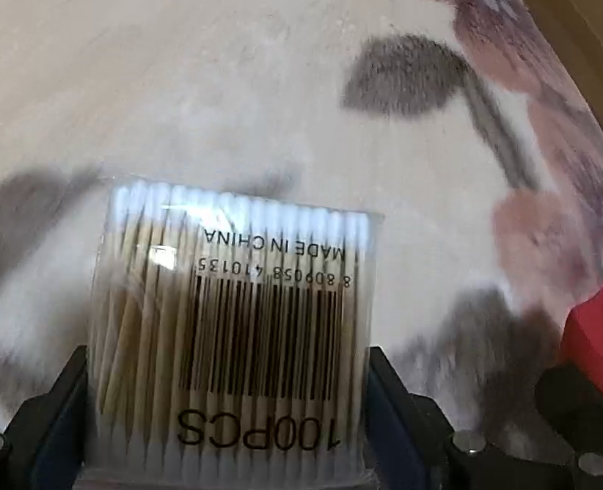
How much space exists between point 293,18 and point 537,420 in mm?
209

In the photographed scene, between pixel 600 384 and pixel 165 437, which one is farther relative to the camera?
pixel 600 384

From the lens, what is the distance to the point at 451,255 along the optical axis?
0.175 meters

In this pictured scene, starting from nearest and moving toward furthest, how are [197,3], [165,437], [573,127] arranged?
1. [165,437]
2. [197,3]
3. [573,127]

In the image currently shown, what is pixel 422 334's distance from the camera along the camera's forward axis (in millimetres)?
162

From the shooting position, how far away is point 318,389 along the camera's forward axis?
10.1 cm

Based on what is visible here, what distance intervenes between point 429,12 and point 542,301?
0.163m

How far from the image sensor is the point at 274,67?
182 mm

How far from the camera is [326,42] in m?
0.195

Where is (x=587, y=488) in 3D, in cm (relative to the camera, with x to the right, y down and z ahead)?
(5.5, 4.4, 6.3)

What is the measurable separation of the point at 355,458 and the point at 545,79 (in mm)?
251

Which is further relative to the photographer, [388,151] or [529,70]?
[529,70]

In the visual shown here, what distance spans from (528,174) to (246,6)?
15.4cm

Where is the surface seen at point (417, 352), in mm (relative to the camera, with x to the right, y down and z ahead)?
(43, 39, 160)

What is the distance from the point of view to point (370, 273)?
116 millimetres

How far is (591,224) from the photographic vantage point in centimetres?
19.5

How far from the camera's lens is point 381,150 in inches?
7.31
